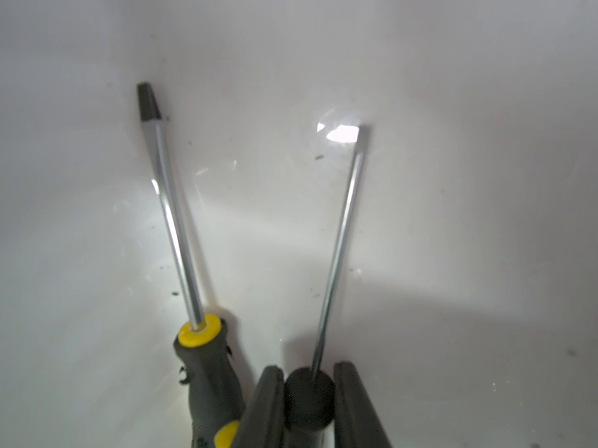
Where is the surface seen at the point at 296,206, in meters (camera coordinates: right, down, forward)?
(-0.001, -0.005, 0.080)

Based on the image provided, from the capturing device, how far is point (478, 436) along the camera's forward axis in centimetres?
8.7

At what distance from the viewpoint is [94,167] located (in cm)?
7.7

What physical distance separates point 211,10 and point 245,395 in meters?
0.117

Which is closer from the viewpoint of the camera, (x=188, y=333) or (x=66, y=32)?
(x=66, y=32)

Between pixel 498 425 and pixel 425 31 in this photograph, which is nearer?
pixel 425 31

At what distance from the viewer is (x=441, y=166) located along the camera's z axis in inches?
2.65

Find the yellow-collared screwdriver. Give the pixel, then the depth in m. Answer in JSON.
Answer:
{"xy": [207, 365], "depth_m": 0.096}

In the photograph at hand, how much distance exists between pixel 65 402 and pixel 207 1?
0.108 m

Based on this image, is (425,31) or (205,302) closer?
(425,31)

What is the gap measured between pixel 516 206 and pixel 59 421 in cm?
13.4

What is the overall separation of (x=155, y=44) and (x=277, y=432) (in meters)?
0.103

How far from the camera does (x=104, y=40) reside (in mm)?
74

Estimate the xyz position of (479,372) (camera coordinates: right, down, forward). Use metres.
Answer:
(0.054, 0.041, 0.080)

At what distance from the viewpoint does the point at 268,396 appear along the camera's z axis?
0.078 meters

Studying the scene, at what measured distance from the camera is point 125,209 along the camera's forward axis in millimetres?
86

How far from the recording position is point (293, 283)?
0.088 m

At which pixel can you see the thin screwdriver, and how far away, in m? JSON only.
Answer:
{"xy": [308, 397], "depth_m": 0.088}

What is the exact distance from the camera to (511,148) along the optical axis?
62mm
